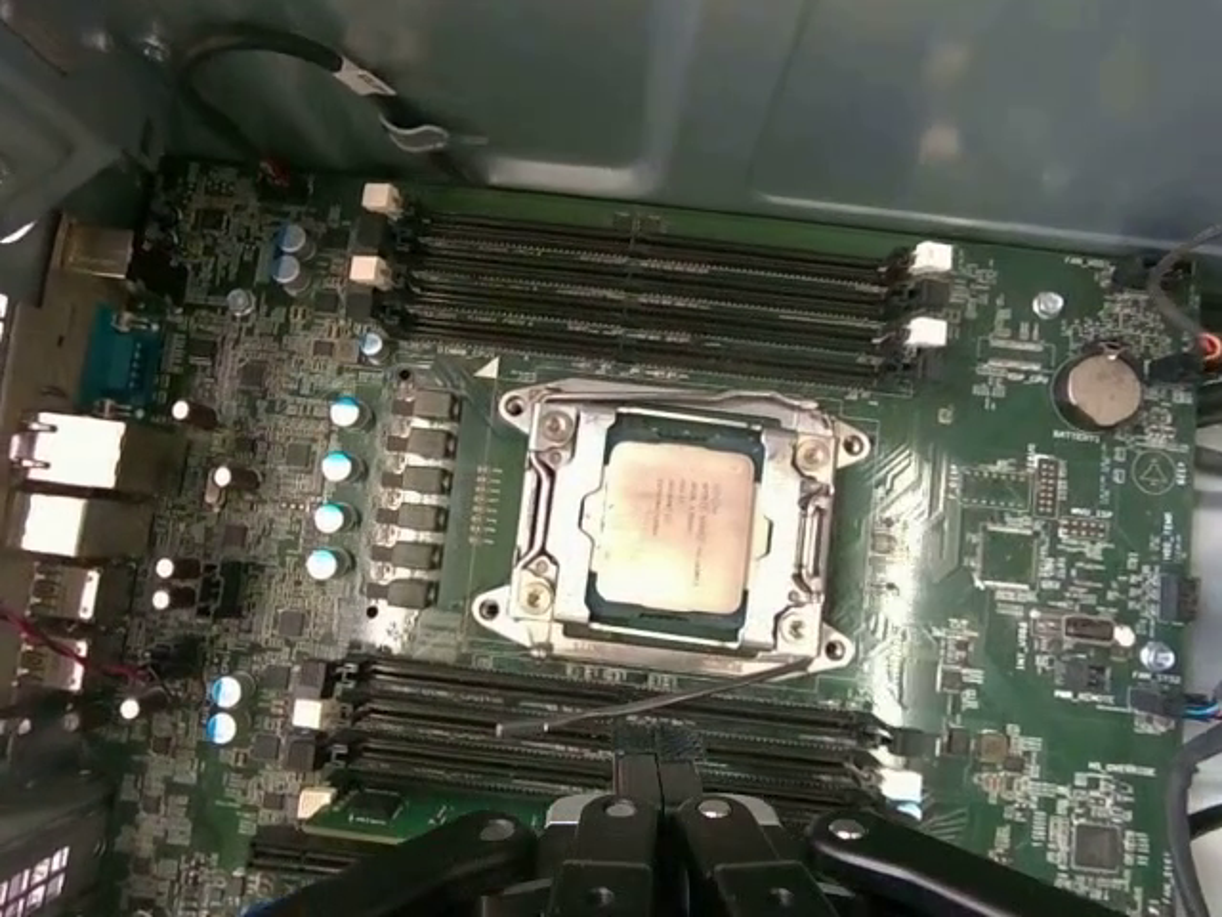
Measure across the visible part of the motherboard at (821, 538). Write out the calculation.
Physical span ≈ 29.0 cm
Edge pixels: (153, 538), (1188, 538)
Span in the image = 1188 - 153 = 1035 px
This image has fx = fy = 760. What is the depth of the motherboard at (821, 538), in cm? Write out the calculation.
Depth = focal length * physical span / span in the image = 760 * 29.0 / 1035 = 21.3 cm
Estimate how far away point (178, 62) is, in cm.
16.5
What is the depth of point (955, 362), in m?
0.215
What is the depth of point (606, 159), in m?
0.205
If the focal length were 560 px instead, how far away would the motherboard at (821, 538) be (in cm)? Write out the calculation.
Depth = focal length * physical span / span in the image = 560 * 29.0 / 1035 = 15.7 cm
